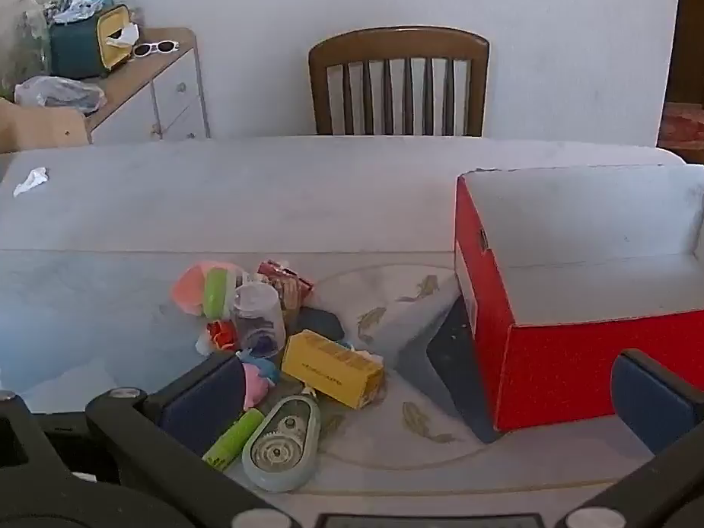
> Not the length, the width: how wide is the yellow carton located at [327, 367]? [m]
0.039 metres
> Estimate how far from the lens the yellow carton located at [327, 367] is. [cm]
41.4 centimetres
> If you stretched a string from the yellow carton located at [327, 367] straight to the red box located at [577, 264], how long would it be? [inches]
11.5 inches
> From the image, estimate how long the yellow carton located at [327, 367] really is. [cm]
7.6 centimetres
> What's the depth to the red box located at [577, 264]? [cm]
58.0 centimetres
